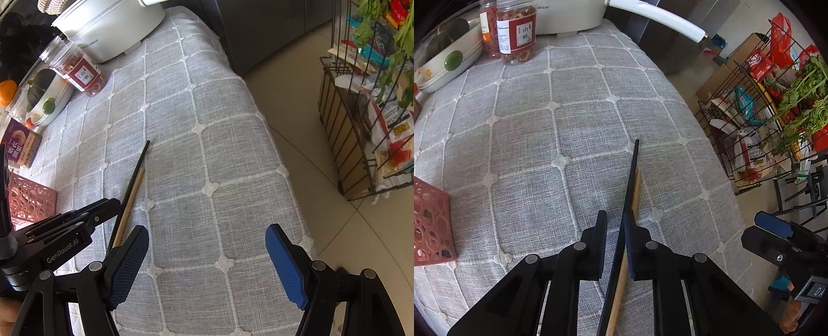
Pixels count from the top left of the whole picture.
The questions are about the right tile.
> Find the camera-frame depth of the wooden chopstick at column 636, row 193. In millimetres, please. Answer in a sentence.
The z-distance from the camera to the wooden chopstick at column 636, row 193 is 144 millimetres.
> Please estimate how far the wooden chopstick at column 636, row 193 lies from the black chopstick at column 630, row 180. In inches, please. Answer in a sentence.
The straight-line distance between the wooden chopstick at column 636, row 193 and the black chopstick at column 630, row 180 is 0.5 inches.
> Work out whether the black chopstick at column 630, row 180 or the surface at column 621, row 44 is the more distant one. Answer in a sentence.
Comparing how far the black chopstick at column 630, row 180 and the surface at column 621, row 44 are from the camera, the farther is the surface at column 621, row 44.
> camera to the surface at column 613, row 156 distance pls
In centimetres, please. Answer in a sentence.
The estimated depth of the surface at column 613, row 156 from the camera is 15.4 centimetres.
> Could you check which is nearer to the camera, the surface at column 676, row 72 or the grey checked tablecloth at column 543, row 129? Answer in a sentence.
The surface at column 676, row 72 and the grey checked tablecloth at column 543, row 129 differ in depth, and the closer of them is the grey checked tablecloth at column 543, row 129.
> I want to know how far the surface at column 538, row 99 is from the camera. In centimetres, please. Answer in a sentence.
Relative to the camera, the surface at column 538, row 99 sits at a depth of 15.3 centimetres.
